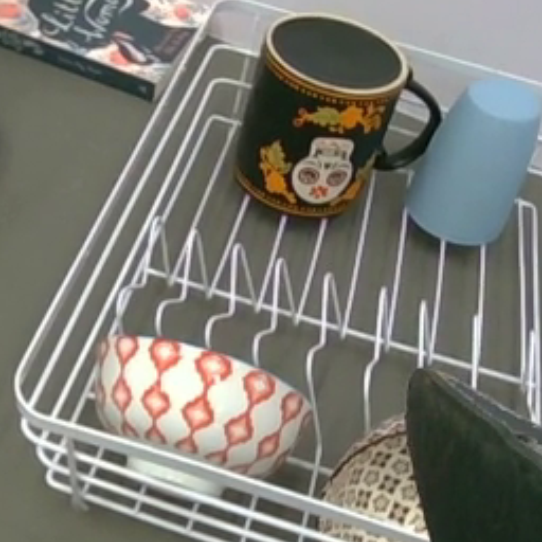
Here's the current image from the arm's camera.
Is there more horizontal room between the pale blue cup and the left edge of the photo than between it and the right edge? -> yes
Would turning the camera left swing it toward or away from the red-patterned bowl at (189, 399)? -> toward
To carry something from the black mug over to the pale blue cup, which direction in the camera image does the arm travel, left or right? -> right
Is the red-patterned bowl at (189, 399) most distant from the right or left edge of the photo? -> right
